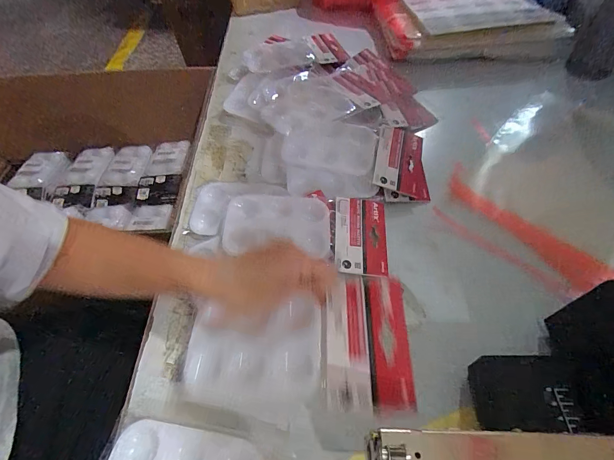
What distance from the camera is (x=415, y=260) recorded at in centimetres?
37.8

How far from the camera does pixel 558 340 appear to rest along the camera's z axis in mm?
273

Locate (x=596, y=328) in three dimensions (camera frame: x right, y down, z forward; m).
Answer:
(0.230, 0.078, 0.254)

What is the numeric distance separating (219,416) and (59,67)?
797mm

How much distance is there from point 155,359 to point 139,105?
61.7cm

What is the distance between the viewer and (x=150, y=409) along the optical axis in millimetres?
294

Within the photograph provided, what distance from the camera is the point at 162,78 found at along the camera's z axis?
67.6cm

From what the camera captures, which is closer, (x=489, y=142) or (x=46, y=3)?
(x=489, y=142)

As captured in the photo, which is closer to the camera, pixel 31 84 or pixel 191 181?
pixel 191 181

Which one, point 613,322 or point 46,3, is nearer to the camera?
point 613,322

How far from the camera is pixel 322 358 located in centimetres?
25.7

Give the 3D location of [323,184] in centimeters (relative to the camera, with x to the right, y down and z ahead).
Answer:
(2.2, -6.1, 42.8)

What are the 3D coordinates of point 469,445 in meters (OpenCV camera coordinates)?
(0.094, 0.124, 0.185)

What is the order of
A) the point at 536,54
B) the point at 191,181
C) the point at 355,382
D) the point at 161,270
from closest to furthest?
the point at 355,382 → the point at 161,270 → the point at 191,181 → the point at 536,54

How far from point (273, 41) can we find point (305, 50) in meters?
0.084

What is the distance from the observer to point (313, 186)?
0.432 metres

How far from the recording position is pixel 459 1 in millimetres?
592

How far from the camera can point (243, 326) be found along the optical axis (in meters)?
0.282

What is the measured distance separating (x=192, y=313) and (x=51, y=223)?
0.516 ft

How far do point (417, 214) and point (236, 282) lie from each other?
0.838 ft

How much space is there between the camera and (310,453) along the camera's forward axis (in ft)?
0.904

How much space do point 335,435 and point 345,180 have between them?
284 millimetres

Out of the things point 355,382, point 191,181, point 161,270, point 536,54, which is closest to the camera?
point 355,382
